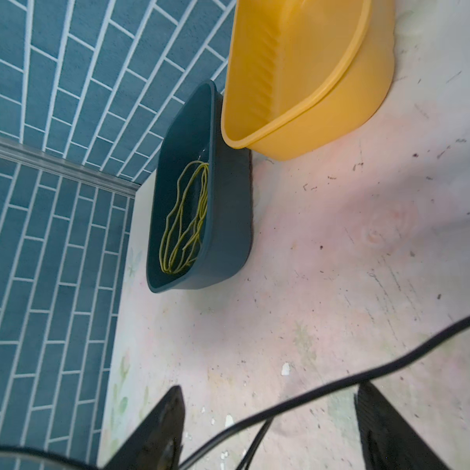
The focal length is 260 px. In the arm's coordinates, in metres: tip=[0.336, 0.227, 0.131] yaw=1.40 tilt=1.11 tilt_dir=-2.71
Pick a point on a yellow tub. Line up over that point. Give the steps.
Yellow tub: pixel (311, 51)
Spot straight below the gripper: (403, 378)
Offset right in the image: about -0.035 m
Offset up in the image: about 0.300 m
Image right, in the arm's axes = (cos(yaw), sin(yaw)) = (cos(1.40), sin(1.40)) = (0.170, 0.985)
Image up, in the arm's axes = (-sin(yaw), cos(yaw)) = (-0.985, 0.170)
Move = offset right * image right + offset up * image up = -0.035 * (0.170, 0.985) + 0.300 * (-0.985, 0.170) = (-0.301, 0.017) m
New position = tip + move = (0.336, 0.227) + (-0.301, 0.017) = (0.035, 0.244) m
Length of the move = sqrt((-0.301)^2 + 0.017^2) = 0.301 m
Lined up already (within 0.02 m)? 0.301 >= 0.02, so no
